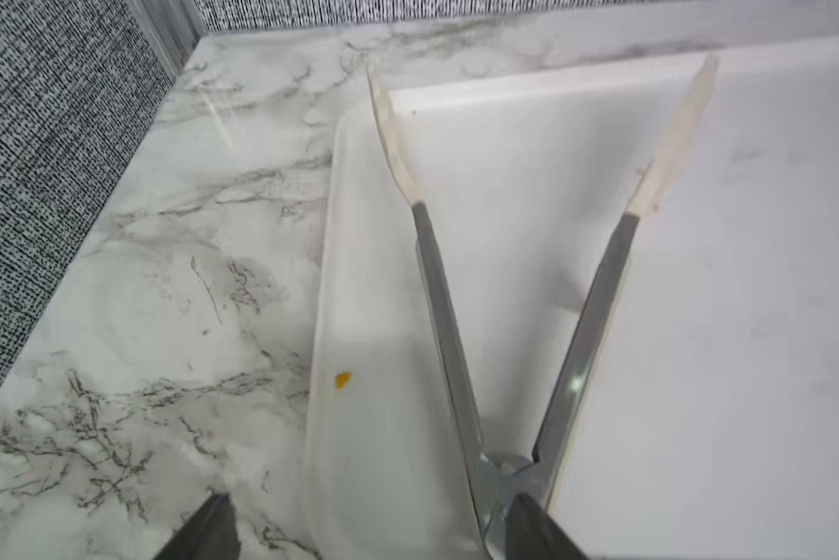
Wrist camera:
Which direction and how far sideways to align the fingertips with the tray at pixel 736,323? Reply in plain English.
For the fingers to line up with the tray at pixel 736,323, the hand should shift 16.6cm to the right.
Camera distance of the tray at pixel 736,323? Reply in plain English.
By my estimate, the tray at pixel 736,323 is 17.7cm from the camera.
